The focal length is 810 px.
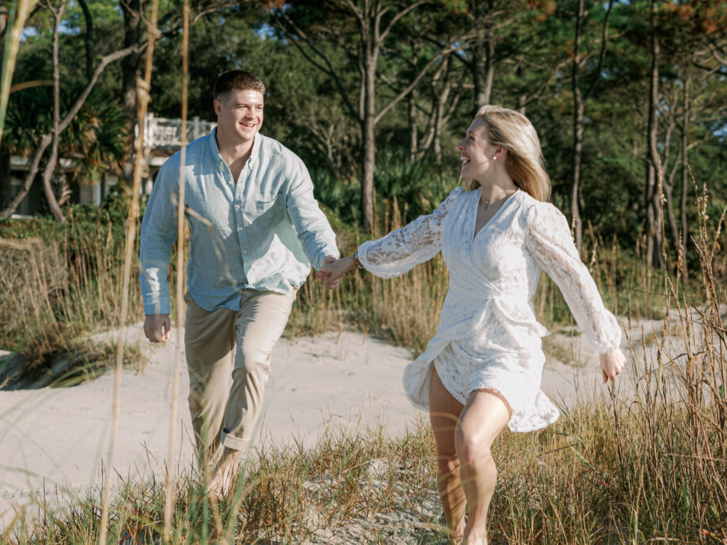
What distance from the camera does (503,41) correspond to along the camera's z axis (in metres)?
22.4

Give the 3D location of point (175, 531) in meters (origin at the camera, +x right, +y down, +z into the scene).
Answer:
(-0.58, 0.80, 2.54)

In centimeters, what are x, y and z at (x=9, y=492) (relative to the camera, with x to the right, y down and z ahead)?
(-180, 112, 418)

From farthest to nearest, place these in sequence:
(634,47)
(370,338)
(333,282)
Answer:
(634,47)
(370,338)
(333,282)

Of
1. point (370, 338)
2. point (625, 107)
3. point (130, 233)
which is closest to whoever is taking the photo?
point (130, 233)

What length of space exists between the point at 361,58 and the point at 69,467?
57.4 feet

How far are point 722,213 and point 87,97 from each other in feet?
46.7

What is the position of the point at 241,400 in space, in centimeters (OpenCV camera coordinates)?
(-54, 57, 360)

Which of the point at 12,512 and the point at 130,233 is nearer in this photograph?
the point at 130,233

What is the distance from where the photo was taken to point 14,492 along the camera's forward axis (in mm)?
4191

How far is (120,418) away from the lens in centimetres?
585

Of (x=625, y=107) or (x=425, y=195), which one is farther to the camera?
(x=625, y=107)

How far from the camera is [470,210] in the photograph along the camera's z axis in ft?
10.3

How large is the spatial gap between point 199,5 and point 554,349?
32.3ft

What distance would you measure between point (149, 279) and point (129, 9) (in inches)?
393

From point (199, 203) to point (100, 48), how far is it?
118ft

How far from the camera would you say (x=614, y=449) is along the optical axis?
3959mm

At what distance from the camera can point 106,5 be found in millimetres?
38137

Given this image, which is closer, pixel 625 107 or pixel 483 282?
pixel 483 282

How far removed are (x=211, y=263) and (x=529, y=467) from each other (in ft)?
5.77

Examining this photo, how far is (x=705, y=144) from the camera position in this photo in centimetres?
3041

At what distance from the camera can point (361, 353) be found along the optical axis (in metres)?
8.03

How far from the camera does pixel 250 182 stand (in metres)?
3.83
